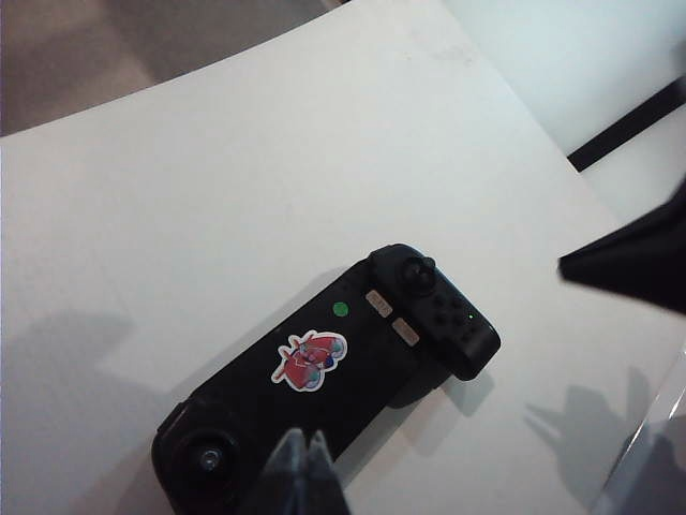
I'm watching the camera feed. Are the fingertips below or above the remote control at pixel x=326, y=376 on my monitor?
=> Below
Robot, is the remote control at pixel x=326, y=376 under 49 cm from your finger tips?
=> Yes
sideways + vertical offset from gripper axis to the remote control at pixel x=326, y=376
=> Left 0.8 cm, then down 12.2 cm
